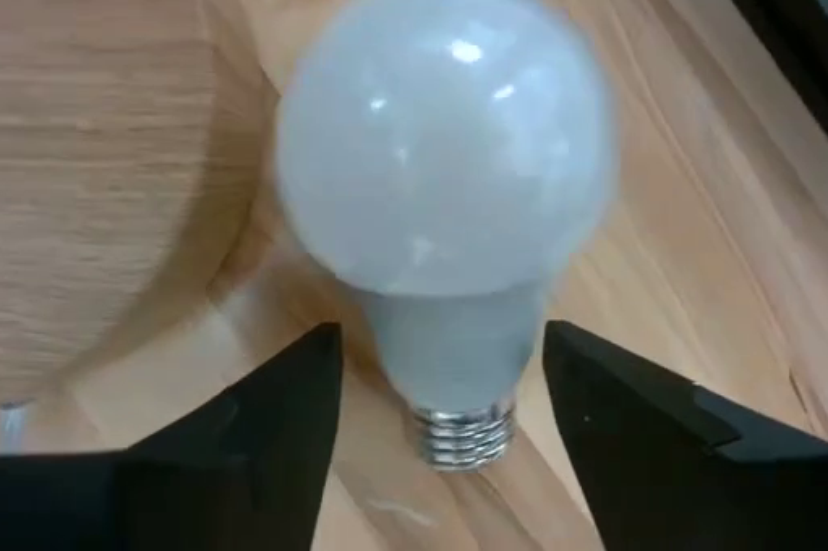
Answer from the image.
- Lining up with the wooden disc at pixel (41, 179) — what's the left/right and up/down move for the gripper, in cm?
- 8.5 centimetres to the left and 3.3 centimetres up, then it's aligned.
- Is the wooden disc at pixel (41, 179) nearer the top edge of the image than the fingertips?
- Yes.
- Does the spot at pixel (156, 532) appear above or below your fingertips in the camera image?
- The spot at pixel (156, 532) appears below the fingertips in the camera image.
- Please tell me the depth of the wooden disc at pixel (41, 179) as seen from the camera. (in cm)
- The depth is 10.7 centimetres.
